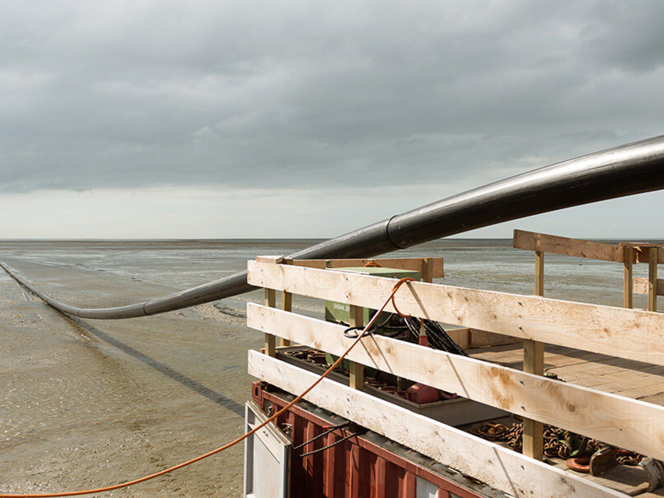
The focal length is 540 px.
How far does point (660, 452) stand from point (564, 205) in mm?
1233

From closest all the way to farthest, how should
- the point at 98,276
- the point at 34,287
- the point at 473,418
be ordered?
the point at 473,418
the point at 34,287
the point at 98,276

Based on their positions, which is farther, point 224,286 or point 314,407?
point 224,286

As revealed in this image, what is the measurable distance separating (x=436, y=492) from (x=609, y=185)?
203cm

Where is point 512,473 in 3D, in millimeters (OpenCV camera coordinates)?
(944, 1176, 2808)

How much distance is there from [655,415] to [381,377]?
8.70 ft

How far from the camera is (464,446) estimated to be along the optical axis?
10.1 feet

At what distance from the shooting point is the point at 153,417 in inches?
312

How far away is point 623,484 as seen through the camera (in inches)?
115

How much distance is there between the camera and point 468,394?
3.07 metres

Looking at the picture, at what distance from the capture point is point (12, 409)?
8180 millimetres

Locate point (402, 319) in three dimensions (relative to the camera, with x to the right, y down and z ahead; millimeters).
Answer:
(592, 596, 4516)

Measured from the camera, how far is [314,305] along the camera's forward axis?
720 inches

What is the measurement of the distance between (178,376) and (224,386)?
1.22m

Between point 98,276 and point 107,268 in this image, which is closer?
point 98,276

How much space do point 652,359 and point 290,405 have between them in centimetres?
242

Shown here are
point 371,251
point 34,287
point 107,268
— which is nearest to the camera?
point 371,251

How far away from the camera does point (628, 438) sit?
2314 mm

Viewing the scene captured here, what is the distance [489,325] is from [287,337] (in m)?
2.13

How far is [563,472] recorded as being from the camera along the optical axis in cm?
256

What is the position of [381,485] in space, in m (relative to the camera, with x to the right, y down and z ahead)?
(0.35, 1.66, 3.77)

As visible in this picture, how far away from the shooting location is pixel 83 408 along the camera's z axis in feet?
27.4

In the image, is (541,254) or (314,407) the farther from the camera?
(541,254)
